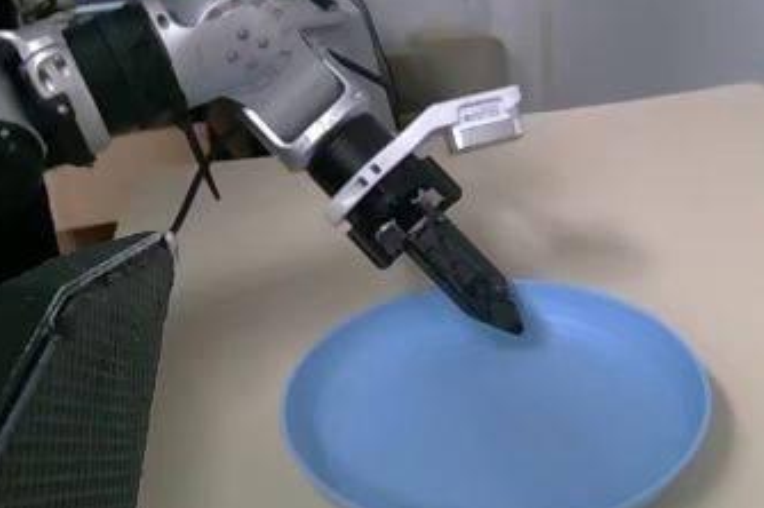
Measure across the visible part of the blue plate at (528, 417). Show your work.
Actual size: about 17.8 cm
Endpoints: (287, 435), (709, 404)
Apparent size = sqrt((709 - 287)^2 + (435 - 404)^2) = 423 px
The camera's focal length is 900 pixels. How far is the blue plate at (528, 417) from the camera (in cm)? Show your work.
Depth = focal length * actual size / apparent size = 900 * 17.8 / 423 = 37.9 cm
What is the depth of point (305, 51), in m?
0.471
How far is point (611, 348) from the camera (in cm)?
44.1
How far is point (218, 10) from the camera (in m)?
0.435
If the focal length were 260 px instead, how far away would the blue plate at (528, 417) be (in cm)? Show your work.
Depth = focal length * actual size / apparent size = 260 * 17.8 / 423 = 10.9 cm
